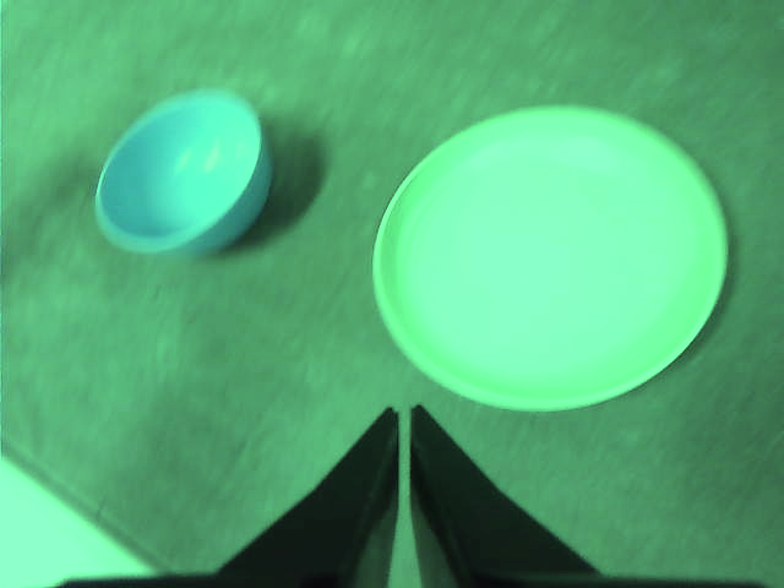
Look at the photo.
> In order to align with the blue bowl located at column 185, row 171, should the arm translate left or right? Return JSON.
{"estimate": "left"}
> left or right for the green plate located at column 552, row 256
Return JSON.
{"estimate": "right"}
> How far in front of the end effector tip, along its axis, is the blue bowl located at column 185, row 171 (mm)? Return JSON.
{"estimate_mm": 358}
